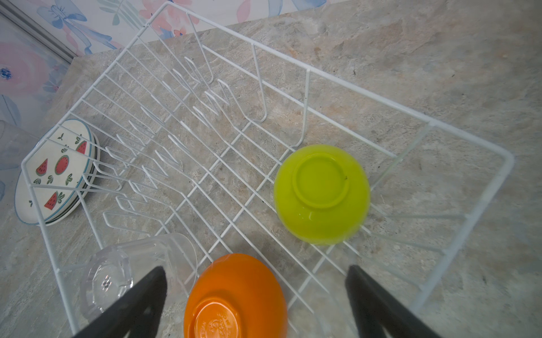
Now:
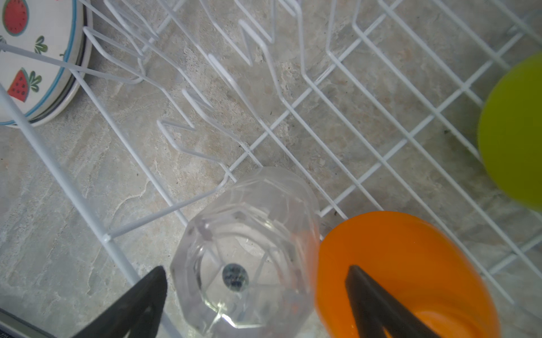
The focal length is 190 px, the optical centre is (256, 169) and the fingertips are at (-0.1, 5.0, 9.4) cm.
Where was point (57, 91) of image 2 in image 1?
[69, 202]
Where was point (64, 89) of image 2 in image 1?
[74, 201]
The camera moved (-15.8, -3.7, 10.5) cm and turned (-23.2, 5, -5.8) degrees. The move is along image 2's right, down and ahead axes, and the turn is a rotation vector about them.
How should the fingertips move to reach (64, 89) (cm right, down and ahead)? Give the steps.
In image 1: (74, 201)
Lens distortion: small
Without the rotation = (74, 201) rotated by (23.2, -5, 5.8) degrees = (33, 100)
Parallax in x = 33 − 64 = -31 px
Pixels from centre = 33 − 256 = -223 px
Depth = (focal length × move right − pixels from centre × move ahead) ÷ parallax = (190 × (-15.8) − (-223) × 10.5) ÷ (-31) = (-3002 − (-2341.5)) ÷ (-31) = -660.5 ÷ (-31) = 21.3 cm
Right of the camera ≈ -21.5 cm
Down from the camera ≈ -8.4 cm
From the fingertips = (right, down, depth) − fingertips = (-21.5, -8.4, 21.3) − (-0.1, 5.0, 9.4) = (-21.4, -13.4, 11.9) cm
Between the fingers? no
